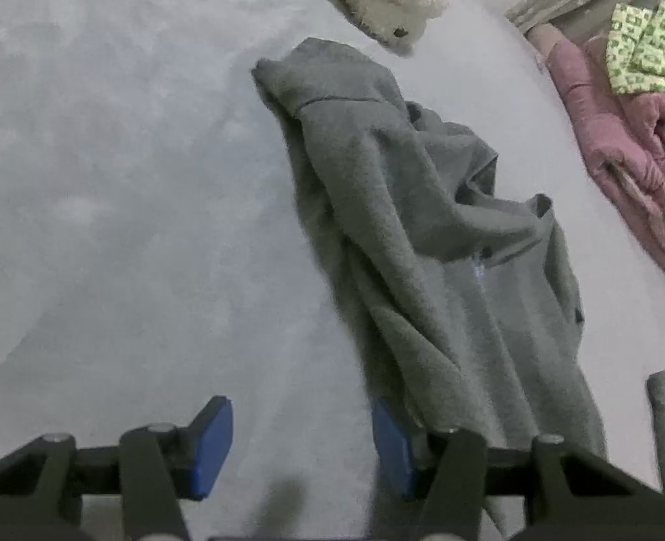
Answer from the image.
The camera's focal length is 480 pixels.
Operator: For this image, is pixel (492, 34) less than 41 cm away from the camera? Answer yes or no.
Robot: no
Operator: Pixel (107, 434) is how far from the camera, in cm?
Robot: 15.2
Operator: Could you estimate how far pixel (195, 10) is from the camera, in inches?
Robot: 12.1
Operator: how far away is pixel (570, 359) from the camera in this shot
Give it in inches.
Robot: 13.1
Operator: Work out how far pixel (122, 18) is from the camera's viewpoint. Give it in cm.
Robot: 25.6
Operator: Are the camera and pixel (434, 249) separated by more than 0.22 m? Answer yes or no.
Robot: yes
